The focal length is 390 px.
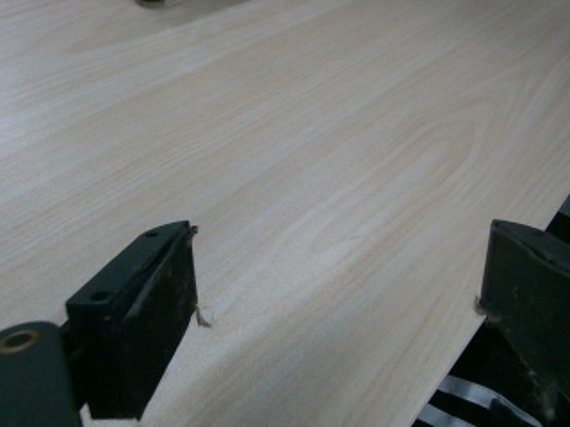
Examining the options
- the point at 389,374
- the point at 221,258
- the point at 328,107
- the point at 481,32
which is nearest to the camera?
the point at 389,374

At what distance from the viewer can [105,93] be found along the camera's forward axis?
0.20 metres

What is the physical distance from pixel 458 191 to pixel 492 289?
9.8 centimetres

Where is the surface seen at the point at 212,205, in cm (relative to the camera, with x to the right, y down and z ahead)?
(-3.0, -0.3, 16.2)

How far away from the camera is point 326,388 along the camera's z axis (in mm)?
123

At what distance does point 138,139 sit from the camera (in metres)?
0.18

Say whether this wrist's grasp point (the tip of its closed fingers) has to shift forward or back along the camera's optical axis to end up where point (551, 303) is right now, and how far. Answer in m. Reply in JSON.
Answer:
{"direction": "back", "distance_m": 0.039}

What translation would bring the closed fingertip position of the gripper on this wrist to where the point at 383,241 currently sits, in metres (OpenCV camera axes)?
(0.024, 0.005, 0.048)

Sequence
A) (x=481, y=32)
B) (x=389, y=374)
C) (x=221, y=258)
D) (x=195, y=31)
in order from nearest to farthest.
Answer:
(x=389, y=374) → (x=221, y=258) → (x=195, y=31) → (x=481, y=32)

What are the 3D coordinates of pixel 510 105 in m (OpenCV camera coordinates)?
(0.139, -0.067, 0.228)

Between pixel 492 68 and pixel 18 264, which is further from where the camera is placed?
pixel 492 68

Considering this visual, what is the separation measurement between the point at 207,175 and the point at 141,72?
82mm

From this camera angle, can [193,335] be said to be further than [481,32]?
No

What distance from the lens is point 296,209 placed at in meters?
0.17

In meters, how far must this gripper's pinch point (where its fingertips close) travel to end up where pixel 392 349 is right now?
0.05

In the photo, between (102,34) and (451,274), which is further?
(102,34)

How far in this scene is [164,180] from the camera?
0.17 metres

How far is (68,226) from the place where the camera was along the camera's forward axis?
15.0 cm

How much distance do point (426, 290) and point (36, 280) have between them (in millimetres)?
141

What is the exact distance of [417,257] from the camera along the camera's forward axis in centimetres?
15.7

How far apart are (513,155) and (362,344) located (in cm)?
14.2

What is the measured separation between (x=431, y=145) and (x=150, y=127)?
14.2 cm

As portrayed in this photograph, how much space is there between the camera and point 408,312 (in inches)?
5.57

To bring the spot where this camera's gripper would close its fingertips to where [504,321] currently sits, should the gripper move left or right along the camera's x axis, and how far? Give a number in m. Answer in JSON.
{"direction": "right", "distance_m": 0.035}

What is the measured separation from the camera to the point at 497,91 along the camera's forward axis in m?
0.24

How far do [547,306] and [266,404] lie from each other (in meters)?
0.08

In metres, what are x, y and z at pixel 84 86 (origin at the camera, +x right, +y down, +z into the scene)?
(-0.100, -0.064, 0.199)
